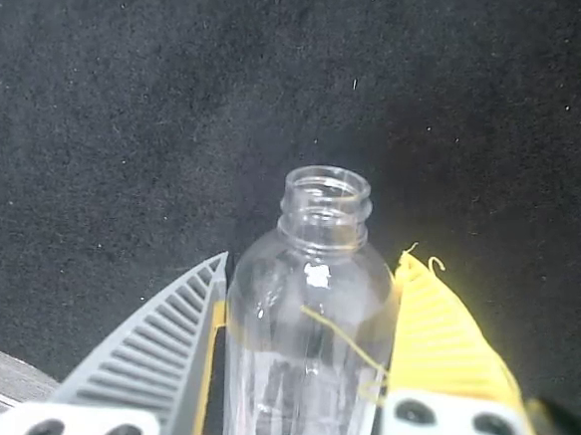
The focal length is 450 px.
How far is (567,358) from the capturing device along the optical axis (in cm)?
20.3

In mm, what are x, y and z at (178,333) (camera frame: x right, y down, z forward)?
(-24, 25, 100)

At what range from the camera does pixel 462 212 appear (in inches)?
6.94

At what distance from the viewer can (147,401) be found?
8.3 centimetres

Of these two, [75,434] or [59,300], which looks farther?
[59,300]

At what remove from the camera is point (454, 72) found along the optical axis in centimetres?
15.5

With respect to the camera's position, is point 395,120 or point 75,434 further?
point 395,120

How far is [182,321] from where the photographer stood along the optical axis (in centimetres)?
10.4

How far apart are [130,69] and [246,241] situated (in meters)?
0.077

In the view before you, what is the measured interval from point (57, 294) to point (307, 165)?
0.399 ft

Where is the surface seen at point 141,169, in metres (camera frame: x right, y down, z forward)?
(-0.057, -0.018, 0.173)

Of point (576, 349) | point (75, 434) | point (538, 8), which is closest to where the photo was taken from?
point (75, 434)

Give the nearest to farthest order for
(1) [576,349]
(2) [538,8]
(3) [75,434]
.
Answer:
(3) [75,434]
(2) [538,8]
(1) [576,349]

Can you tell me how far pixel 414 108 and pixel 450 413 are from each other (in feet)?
0.368

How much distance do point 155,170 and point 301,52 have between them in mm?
70

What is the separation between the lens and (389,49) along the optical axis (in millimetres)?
153

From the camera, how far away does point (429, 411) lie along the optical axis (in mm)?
76

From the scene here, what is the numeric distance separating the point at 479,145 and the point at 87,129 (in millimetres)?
144

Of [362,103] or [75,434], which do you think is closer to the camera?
[75,434]

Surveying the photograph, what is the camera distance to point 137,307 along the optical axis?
0.646 feet

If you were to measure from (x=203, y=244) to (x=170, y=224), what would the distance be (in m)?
0.015

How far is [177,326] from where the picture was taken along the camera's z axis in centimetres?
10.2

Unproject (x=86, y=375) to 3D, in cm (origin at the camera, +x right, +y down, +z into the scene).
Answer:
(-3.8, 3.0, 8.6)
